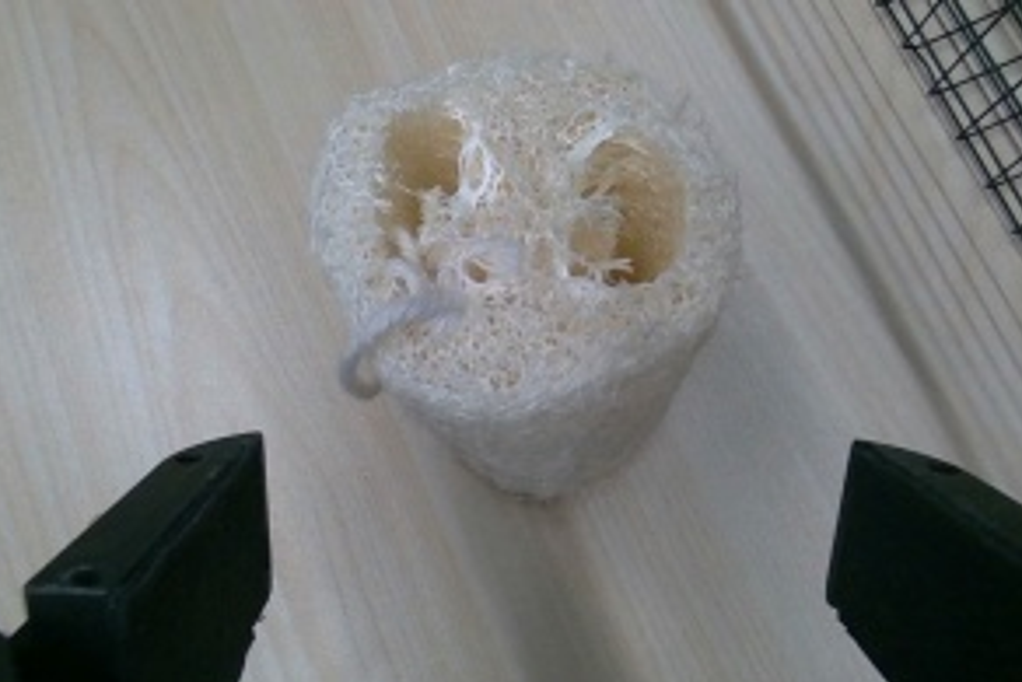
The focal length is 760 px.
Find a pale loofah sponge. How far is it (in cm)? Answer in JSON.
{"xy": [523, 201], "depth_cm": 10.9}
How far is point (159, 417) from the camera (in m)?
0.18
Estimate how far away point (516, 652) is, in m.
0.17
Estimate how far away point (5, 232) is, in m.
0.20
